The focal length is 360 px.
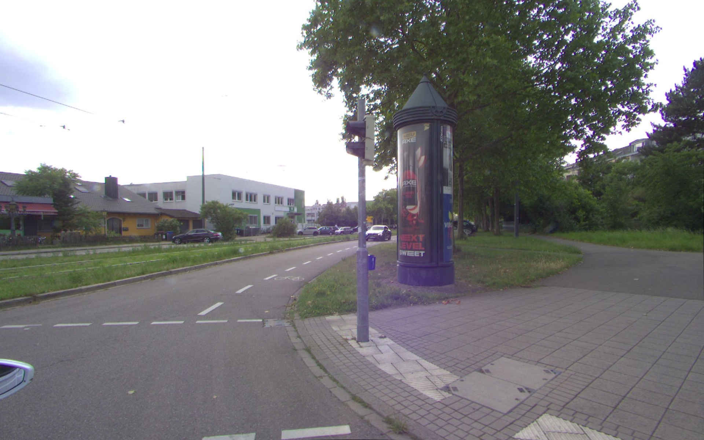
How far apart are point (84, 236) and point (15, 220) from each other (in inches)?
297

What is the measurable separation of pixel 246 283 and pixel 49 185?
33730 mm

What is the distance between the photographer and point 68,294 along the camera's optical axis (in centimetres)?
775

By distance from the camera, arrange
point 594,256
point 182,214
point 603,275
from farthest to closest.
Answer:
point 182,214
point 594,256
point 603,275

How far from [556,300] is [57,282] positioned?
1169 cm

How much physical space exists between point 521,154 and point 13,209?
38.3 m

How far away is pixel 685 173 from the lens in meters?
27.4

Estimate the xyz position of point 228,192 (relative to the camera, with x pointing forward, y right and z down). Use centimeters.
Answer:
(5715, -1963, -520)

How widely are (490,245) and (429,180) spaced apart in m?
14.8

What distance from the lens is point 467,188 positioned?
40.0 m

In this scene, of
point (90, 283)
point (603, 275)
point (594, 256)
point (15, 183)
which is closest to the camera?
point (90, 283)

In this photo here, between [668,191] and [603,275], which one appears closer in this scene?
[603,275]

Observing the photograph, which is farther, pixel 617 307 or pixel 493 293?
pixel 493 293

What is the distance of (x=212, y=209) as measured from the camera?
4105 centimetres

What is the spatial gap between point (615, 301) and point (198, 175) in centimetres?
5811

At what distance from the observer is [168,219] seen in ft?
139

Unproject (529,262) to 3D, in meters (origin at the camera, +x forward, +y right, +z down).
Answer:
(13.96, 6.86, 1.34)

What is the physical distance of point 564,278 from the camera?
10.9 m

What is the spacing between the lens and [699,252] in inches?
701

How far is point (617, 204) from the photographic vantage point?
3163 cm

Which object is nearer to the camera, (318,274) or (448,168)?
(448,168)

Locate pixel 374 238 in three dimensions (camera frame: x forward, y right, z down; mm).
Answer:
(33443, 2089, 1089)

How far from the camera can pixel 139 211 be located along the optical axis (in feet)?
145
